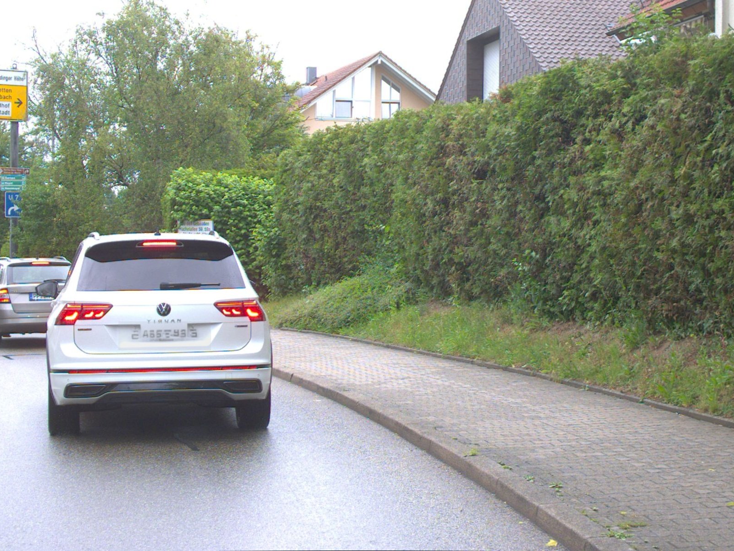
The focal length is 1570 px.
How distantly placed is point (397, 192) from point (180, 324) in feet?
48.2

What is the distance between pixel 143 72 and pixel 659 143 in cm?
3140

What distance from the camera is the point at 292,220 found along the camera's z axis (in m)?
32.6

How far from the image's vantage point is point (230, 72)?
145ft

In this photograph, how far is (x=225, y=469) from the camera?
36.1 ft

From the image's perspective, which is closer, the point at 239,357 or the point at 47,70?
the point at 239,357

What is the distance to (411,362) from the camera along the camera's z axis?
19015 millimetres

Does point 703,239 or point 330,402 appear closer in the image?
point 703,239

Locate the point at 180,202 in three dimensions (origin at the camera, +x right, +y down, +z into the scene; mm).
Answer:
(-4488, -1737, 37854)

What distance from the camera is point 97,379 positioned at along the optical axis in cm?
1180

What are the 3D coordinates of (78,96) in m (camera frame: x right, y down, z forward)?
(-8.06, -4.97, 43.82)

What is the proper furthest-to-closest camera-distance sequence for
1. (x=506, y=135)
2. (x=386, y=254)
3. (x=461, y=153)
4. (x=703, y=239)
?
1. (x=386, y=254)
2. (x=461, y=153)
3. (x=506, y=135)
4. (x=703, y=239)

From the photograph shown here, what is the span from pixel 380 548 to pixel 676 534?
1482mm

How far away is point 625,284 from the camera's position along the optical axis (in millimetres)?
16076

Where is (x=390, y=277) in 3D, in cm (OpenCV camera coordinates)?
(39, 3, 2576)

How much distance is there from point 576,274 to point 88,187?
29601 millimetres

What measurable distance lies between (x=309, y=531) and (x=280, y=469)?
2.39m

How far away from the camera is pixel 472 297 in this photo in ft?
71.9

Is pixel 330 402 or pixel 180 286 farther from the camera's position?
pixel 330 402

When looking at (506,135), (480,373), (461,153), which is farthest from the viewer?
(461,153)

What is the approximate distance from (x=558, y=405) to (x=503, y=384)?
2159 millimetres

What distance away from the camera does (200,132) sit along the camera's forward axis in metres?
44.3

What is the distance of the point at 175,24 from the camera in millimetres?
44475
